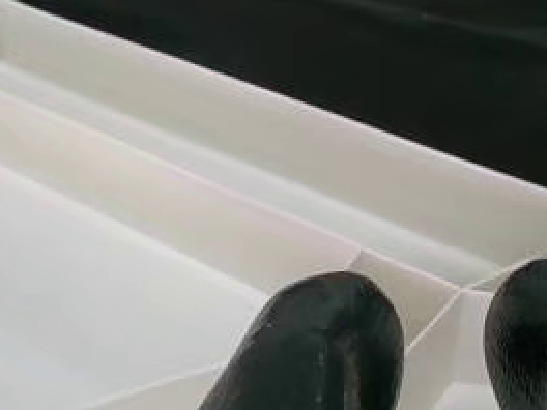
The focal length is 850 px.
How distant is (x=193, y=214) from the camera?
0.253 metres

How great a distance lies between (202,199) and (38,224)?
6.2cm

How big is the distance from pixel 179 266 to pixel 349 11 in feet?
0.660

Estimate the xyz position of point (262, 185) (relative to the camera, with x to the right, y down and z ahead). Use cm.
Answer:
(-0.3, -0.7, 28.8)

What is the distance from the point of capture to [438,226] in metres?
0.253

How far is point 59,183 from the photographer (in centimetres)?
29.1

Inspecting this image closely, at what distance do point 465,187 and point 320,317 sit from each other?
16.7 centimetres

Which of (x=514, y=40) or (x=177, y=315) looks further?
(x=514, y=40)

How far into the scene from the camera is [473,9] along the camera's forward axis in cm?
40.6

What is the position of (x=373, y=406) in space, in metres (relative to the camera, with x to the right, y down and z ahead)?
(0.010, 0.021, 0.085)

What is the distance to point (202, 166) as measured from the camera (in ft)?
0.982

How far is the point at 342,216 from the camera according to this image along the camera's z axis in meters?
0.271

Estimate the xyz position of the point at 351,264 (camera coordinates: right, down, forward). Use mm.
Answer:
(21, 15, 219)

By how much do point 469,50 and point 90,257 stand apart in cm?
19.6

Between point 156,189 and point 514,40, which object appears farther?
point 514,40

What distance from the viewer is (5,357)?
9.11 inches

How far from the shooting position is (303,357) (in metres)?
0.074

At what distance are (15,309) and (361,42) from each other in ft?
0.671

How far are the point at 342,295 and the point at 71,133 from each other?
0.206 m

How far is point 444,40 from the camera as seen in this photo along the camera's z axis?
37.9 centimetres
